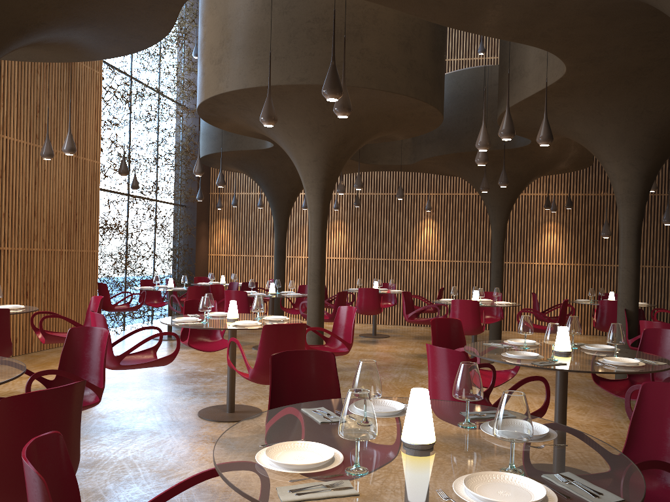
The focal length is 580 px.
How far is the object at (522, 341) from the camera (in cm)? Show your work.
Edges: (504, 342), (536, 342)
True span ≈ 30.9 cm
Span in pixels = 536 − 504 = 32 px
Distance = focal length × true span / span in pixels = 580 × 30.9 / 32 = 560.1 cm
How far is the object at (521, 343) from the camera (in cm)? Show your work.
Edges: (503, 341), (540, 343)
True span ≈ 35.2 cm
Span in pixels = √((540 − 503)² + (343 − 341)²) = 37 px
Distance = focal length × true span / span in pixels = 580 × 35.2 / 37 = 551.8 cm
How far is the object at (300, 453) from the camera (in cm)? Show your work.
Edges: (265, 454), (334, 454)
True span ≈ 26.1 cm
Span in pixels = 334 − 265 = 69 px
Distance = focal length × true span / span in pixels = 580 × 26.1 / 69 = 219.4 cm
